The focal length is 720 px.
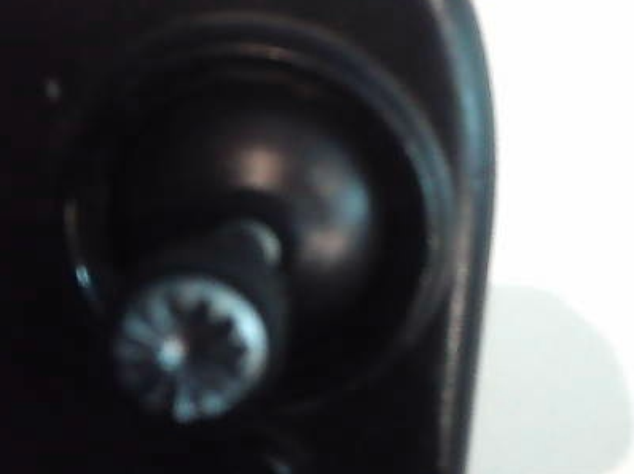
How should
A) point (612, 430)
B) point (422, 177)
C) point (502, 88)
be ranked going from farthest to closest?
point (612, 430) → point (502, 88) → point (422, 177)

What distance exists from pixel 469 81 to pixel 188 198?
0.026m

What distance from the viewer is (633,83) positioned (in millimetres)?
90

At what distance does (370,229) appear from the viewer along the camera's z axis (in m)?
0.062

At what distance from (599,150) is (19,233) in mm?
71

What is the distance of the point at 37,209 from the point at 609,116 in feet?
0.228

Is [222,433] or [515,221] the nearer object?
[222,433]

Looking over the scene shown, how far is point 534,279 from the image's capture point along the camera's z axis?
10.4 cm

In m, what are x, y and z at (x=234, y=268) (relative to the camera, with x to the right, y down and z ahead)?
(-0.006, 0.002, 0.055)

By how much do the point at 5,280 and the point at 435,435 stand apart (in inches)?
1.67

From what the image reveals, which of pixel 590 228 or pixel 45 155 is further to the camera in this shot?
pixel 590 228

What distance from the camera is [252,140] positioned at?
0.060 metres

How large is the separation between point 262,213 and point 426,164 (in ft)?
0.047

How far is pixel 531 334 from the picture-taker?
4.25 inches

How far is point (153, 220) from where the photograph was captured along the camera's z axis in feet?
0.209

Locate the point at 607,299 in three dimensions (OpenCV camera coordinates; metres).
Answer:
(0.042, 0.009, 0.104)

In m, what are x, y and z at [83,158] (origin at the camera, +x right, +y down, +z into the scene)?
(-0.020, -0.007, 0.062)

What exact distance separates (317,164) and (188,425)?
0.028 m

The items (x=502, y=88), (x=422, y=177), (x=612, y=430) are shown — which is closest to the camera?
(x=422, y=177)

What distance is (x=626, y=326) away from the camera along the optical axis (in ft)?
0.345

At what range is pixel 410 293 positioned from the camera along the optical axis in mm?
63

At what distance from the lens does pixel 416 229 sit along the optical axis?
0.061 m

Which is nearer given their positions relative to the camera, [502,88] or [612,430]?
[502,88]
